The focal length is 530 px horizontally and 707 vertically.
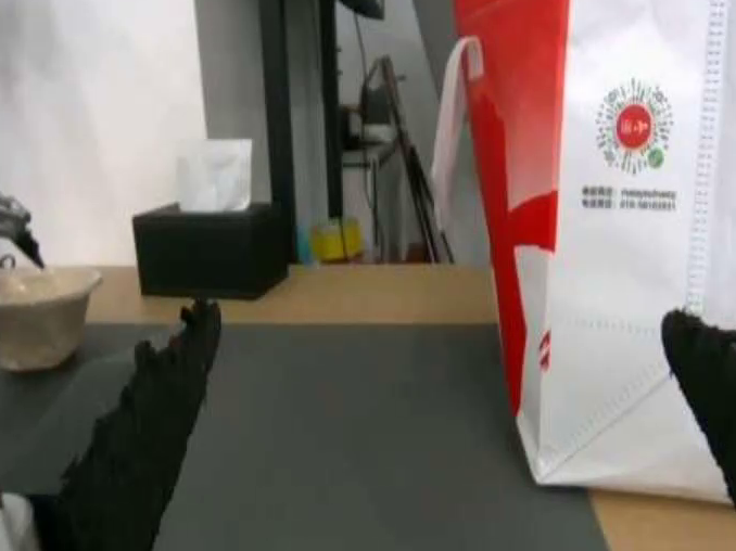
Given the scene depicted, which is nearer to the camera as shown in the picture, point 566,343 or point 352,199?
point 566,343

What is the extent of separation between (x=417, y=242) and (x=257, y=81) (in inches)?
88.36

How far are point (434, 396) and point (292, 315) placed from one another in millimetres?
283

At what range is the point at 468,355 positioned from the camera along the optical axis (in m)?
0.597

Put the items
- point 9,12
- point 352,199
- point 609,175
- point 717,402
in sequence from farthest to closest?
point 352,199 > point 9,12 > point 609,175 > point 717,402

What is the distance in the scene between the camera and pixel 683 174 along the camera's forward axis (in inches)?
13.01

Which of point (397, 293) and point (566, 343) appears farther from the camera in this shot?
point (397, 293)

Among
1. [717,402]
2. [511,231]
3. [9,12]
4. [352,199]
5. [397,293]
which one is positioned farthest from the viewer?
[352,199]

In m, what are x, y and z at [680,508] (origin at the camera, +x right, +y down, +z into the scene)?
(0.227, 0.127, 0.366)

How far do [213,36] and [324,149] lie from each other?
23.19 inches

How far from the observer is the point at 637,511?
0.366 metres

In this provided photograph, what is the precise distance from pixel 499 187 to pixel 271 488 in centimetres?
25.1

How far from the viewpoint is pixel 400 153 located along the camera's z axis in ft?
9.611

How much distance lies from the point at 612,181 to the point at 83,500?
1.118 feet

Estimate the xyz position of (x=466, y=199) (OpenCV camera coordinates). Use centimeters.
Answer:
(59.6, -34.5, 322.0)

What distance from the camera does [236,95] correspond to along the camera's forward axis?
1.073 m

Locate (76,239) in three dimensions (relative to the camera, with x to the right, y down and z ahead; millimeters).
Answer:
(-551, -50, 1031)

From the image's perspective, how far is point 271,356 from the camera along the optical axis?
2.042 ft

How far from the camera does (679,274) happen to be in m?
0.336

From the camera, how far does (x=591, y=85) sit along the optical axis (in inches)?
13.51

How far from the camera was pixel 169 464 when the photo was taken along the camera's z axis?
10.0cm

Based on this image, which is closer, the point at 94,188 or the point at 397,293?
the point at 397,293

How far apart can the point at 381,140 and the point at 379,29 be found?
0.727 meters
